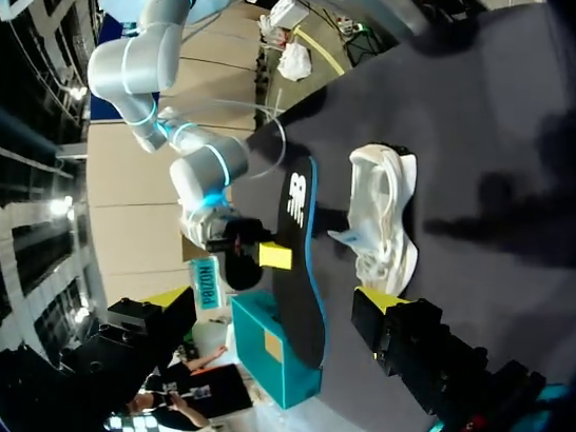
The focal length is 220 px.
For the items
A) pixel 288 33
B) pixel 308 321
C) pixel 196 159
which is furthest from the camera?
pixel 288 33

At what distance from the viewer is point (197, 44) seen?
1.785m

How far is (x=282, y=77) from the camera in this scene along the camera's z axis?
2.010m

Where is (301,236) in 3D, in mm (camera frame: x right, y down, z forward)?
(14, 21, 228)

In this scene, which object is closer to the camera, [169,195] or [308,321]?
[308,321]

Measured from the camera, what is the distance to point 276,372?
697 mm

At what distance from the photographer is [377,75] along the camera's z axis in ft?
1.249

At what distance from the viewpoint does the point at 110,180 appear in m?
1.611

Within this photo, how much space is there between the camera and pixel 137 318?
5.9 centimetres

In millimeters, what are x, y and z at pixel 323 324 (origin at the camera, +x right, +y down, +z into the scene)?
(37, 111, 208)

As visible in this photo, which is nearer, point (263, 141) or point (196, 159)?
point (196, 159)

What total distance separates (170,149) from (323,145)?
74.32 inches

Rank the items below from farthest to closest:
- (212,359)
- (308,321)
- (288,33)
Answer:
(288,33) > (212,359) > (308,321)

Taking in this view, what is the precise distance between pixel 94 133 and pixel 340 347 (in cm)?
240.4

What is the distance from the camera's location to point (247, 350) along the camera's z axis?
0.816 m

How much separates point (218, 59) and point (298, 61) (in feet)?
3.444

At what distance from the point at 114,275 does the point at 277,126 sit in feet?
7.598

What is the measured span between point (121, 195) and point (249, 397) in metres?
2.042

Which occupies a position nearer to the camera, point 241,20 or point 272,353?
point 272,353

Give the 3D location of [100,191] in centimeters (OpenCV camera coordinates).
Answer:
(-178.9, -21.9, 157.2)

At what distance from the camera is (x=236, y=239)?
0.301m

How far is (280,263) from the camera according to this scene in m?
0.247

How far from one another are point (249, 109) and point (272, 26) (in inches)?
39.68
